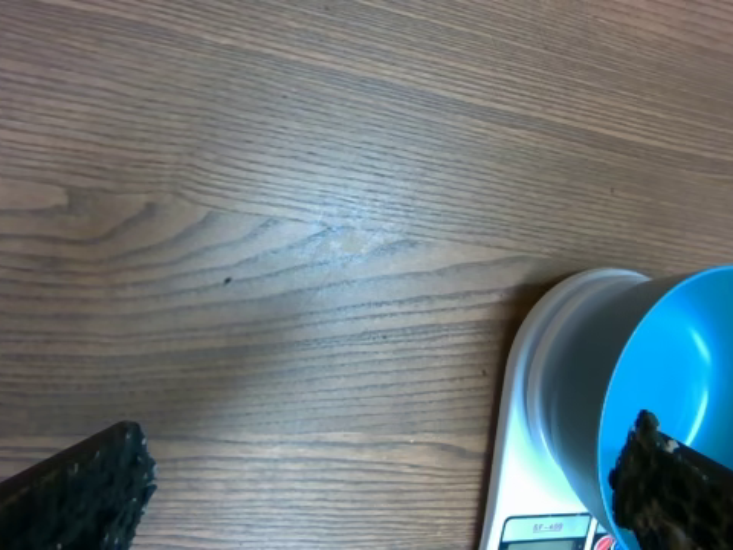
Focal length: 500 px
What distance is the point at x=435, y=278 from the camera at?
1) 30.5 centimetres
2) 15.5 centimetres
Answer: 1
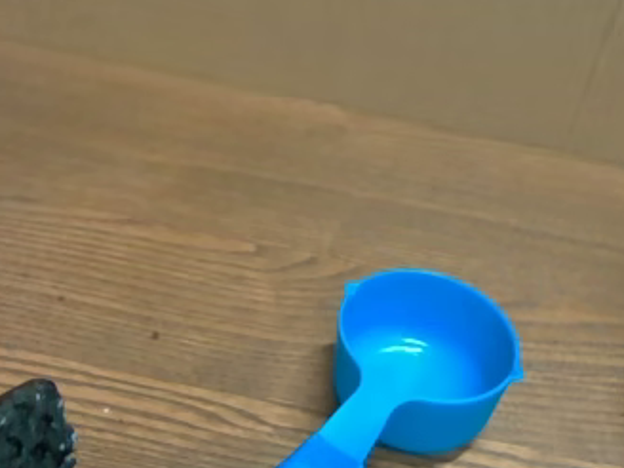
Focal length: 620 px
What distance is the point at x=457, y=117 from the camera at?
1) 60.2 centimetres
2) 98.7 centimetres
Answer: 1
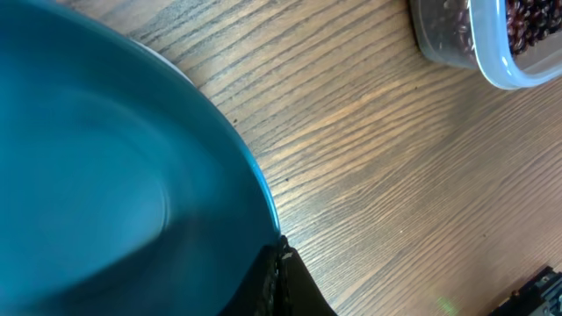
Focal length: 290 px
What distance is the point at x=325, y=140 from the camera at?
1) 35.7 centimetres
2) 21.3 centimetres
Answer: 2
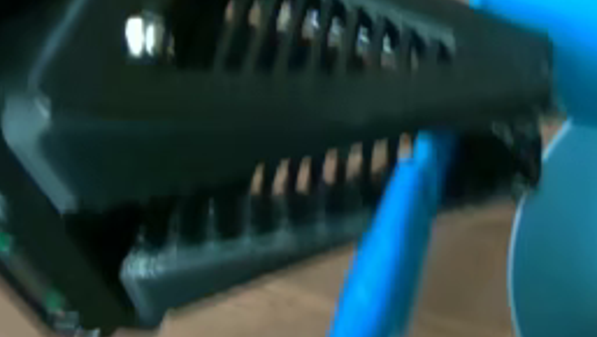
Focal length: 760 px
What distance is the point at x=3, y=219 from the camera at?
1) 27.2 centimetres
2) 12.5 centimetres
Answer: 2
